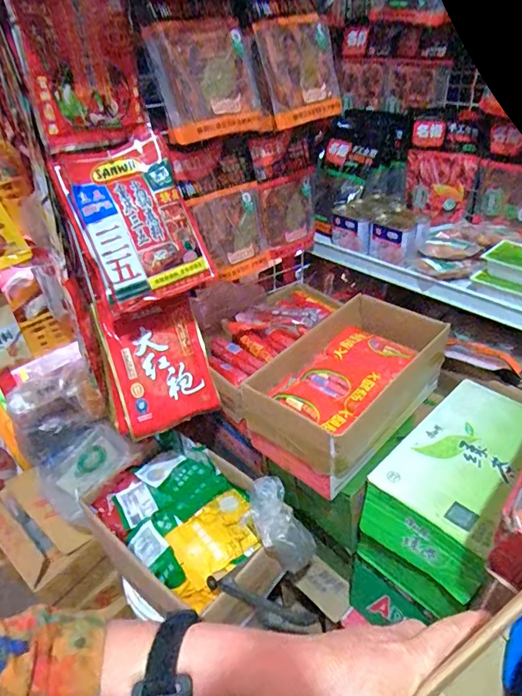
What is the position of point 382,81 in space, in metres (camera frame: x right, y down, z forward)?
(0.283, -0.621, 1.044)

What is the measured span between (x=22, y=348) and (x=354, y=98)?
1034 mm

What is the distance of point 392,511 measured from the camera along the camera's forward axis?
71.1cm

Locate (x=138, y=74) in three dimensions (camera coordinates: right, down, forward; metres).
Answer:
(-0.180, -0.401, 0.663)

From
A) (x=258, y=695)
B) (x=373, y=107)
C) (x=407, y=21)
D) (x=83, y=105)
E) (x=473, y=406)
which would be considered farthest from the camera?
(x=373, y=107)

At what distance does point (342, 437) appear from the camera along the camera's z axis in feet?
2.160

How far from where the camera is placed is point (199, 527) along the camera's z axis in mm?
877

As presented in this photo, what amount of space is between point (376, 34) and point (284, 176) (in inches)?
17.00

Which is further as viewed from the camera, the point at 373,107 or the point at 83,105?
the point at 373,107

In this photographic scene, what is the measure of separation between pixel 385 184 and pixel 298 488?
2.354 feet

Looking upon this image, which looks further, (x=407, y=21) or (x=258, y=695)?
(x=407, y=21)

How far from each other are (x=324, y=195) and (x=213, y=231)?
15.57 inches

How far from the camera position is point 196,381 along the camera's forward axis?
85.1 centimetres

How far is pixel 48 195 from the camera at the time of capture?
2.283 feet

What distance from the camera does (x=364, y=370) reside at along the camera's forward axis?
0.804 meters

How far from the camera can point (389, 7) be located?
37.63 inches

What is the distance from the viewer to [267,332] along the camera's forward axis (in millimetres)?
939

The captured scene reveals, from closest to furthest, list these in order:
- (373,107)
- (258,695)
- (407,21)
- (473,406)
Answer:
(258,695) → (473,406) → (407,21) → (373,107)

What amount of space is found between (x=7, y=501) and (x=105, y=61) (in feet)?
3.237

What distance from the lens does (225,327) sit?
946mm

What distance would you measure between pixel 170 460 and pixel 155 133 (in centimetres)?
65.0

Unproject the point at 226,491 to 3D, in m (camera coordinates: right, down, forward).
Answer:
(-0.071, 0.298, 0.946)

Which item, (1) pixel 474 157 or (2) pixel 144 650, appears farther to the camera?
(1) pixel 474 157
